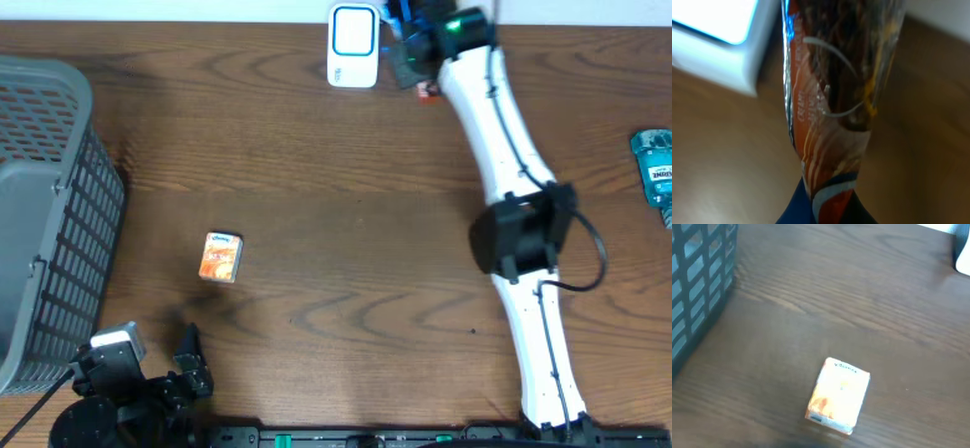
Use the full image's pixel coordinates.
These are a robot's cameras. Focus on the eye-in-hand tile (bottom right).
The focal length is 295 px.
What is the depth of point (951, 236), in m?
0.581
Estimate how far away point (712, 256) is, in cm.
26.1
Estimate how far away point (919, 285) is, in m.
0.476
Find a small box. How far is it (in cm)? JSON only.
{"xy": [838, 394], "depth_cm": 31.0}
